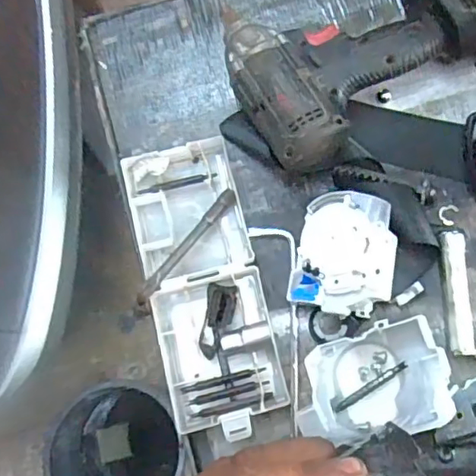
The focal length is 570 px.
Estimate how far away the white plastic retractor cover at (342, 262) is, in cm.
44.3
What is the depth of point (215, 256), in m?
0.44
